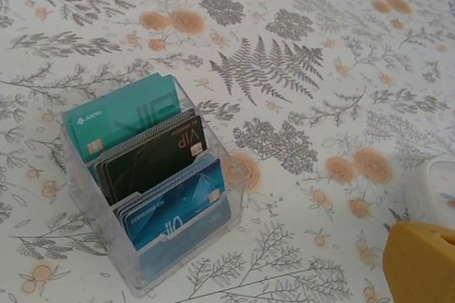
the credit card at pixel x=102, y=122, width Approximately 3.6 cm
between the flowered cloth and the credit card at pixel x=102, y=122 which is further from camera The flowered cloth
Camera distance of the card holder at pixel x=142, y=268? Approximately 27.5 cm
